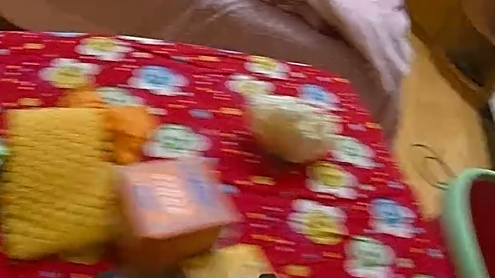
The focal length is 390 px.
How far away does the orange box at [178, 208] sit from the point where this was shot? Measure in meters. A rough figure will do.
0.19 m.

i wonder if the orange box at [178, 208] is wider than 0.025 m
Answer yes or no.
Yes.

